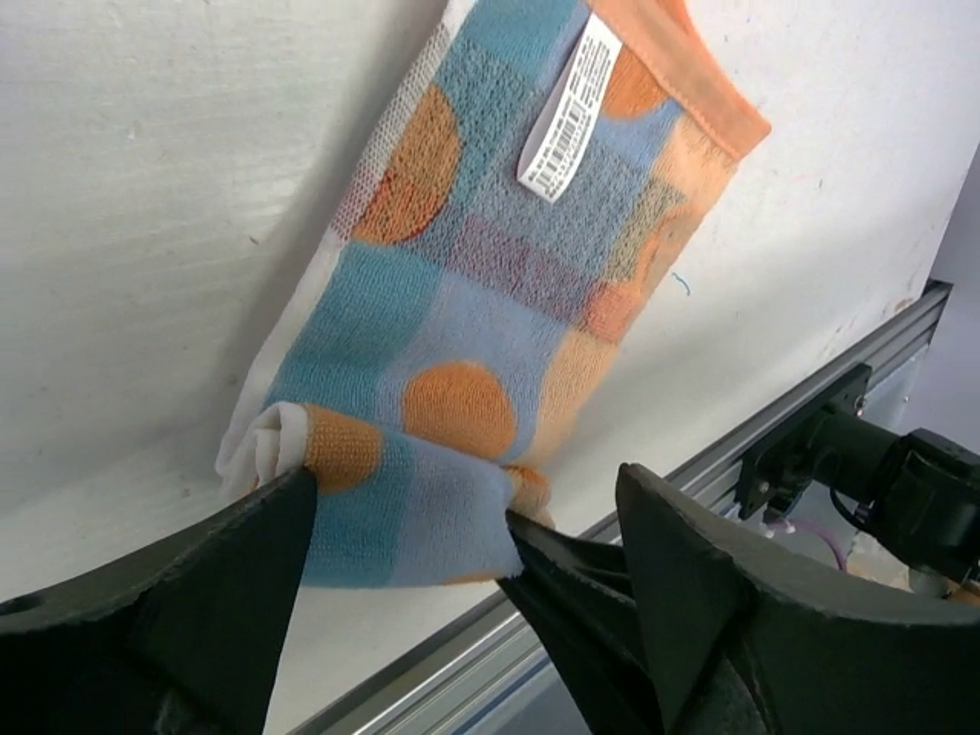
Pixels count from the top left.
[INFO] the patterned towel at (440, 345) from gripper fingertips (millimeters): 58
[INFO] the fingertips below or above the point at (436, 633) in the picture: above
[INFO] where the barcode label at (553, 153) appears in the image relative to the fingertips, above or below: above
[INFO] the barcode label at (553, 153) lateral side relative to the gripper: right
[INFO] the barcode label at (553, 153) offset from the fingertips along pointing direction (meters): 0.095
